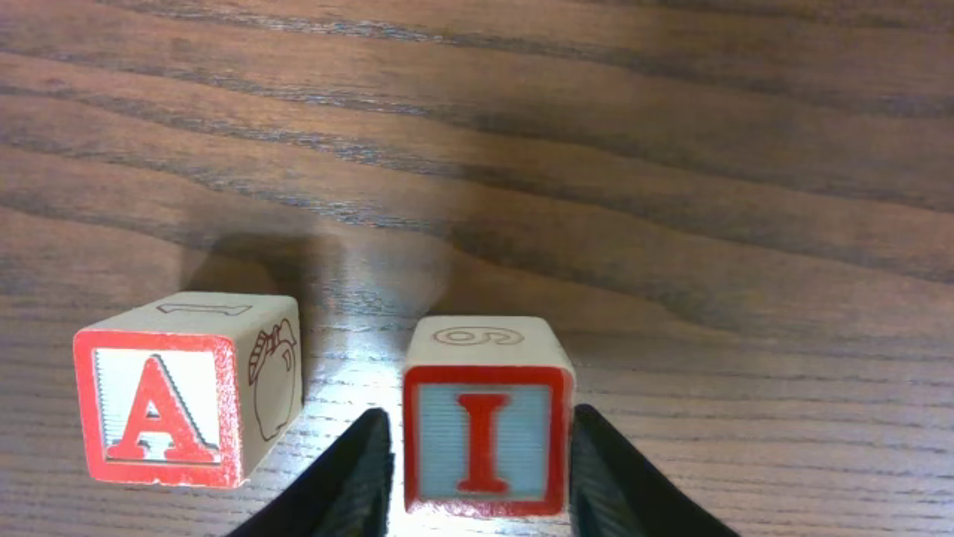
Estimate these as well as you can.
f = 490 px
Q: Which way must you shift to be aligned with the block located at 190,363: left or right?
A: Left.
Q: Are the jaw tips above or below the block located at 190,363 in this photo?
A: Below.
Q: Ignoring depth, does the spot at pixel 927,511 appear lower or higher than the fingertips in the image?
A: Lower.
